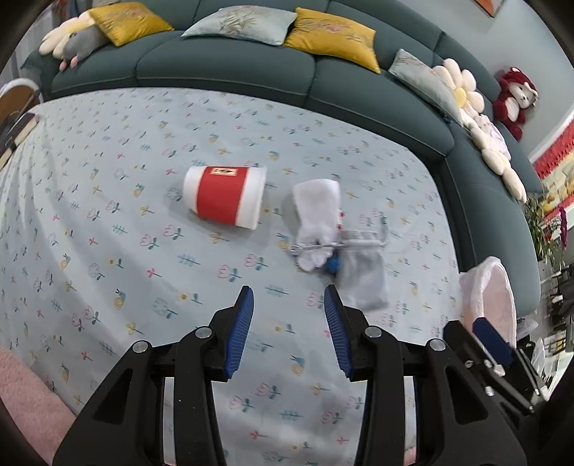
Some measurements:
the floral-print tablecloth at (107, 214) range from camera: 207mm
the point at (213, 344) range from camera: 73mm
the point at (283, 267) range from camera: 241mm
